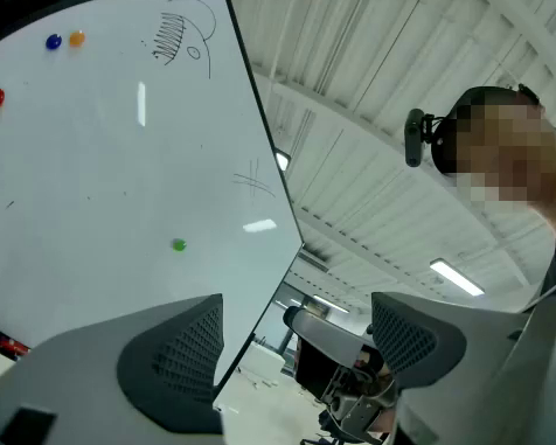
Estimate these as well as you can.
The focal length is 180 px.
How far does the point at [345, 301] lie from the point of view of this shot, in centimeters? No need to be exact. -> 424 cm.
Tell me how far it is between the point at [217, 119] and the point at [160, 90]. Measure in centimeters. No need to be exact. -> 17 cm.
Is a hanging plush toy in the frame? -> No.
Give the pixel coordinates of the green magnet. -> [178, 245]
